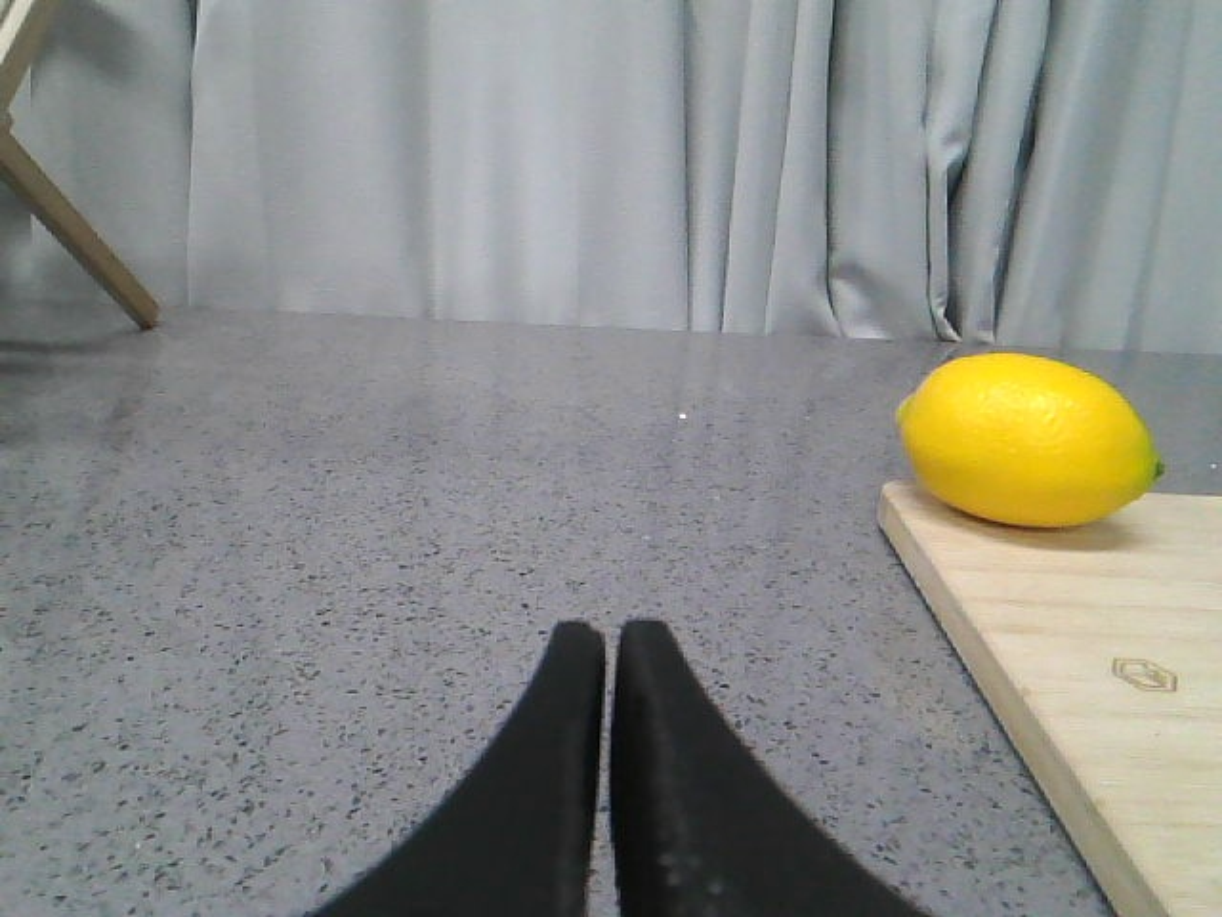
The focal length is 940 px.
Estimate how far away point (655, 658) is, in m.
0.098
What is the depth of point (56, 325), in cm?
64.6
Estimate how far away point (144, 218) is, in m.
0.690
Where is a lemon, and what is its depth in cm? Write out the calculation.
Location: (1030, 438)
Edges: (1030, 356), (1030, 526)
Size in the image = 526 - 356 = 170 px
Physical size ≈ 6.3 cm
Distance from the camera = focal length * physical size / size in the image = 940 * 6.3 / 170 = 34.8 cm
